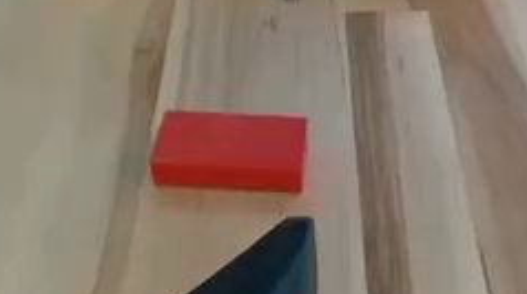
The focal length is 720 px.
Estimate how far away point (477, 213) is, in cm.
29.0
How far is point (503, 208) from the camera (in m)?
0.29
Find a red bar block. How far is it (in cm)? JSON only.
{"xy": [231, 151], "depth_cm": 28.9}
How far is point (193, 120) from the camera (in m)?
0.30
